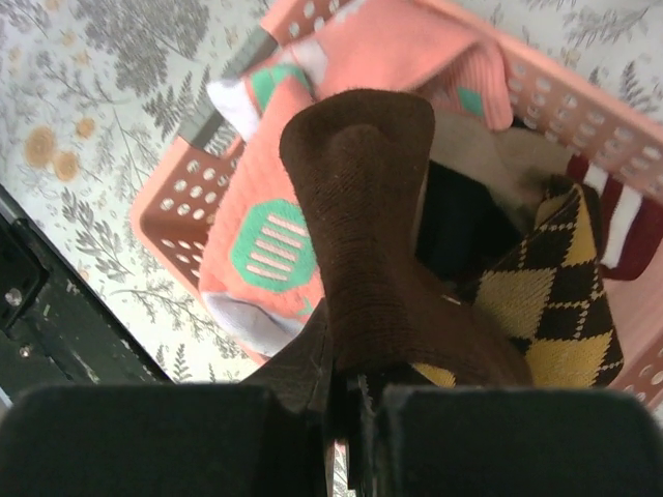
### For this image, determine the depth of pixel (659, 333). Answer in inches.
About 9.7 inches

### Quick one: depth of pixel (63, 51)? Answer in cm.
About 42.5 centimetres

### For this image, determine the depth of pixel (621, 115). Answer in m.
About 0.194 metres

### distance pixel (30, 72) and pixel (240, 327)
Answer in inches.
About 14.8 inches

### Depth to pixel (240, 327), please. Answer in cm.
About 23.9 centimetres

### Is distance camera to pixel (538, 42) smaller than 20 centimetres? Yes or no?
No

